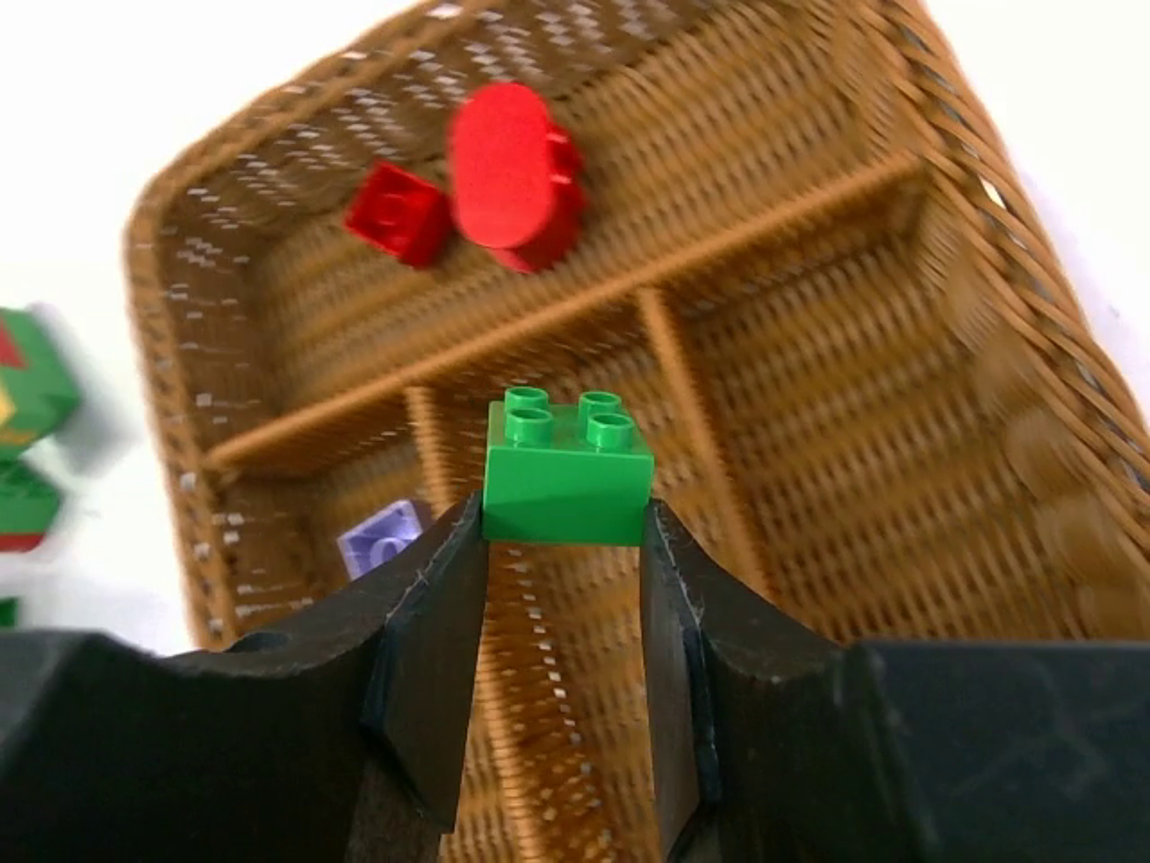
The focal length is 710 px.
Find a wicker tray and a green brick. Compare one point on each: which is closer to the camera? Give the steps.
Wicker tray: at (813, 283), depth ~ 25.3 cm
Green brick: at (568, 477), depth ~ 13.3 cm
Comparison: 13.3 < 25.3
Answer: green brick
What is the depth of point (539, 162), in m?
0.252
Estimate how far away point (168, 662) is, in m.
0.042
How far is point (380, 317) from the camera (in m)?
0.302
